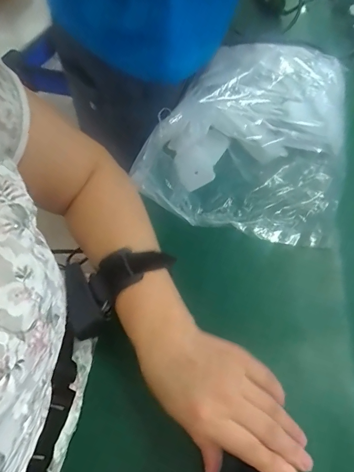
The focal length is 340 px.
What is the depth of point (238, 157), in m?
0.440
